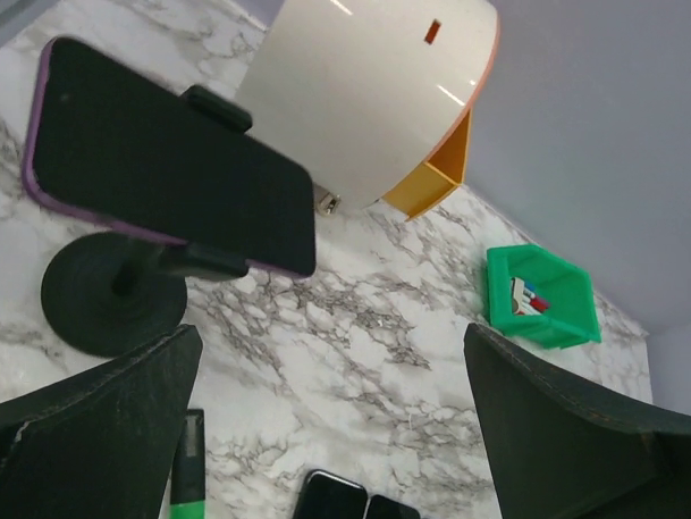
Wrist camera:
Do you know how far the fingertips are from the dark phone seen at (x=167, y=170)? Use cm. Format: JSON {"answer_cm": 10.4}
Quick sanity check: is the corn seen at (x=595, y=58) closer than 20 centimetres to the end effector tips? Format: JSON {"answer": null}
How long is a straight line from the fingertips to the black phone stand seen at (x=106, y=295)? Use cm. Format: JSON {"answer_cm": 28.9}
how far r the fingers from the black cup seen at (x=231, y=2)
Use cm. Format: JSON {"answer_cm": null}
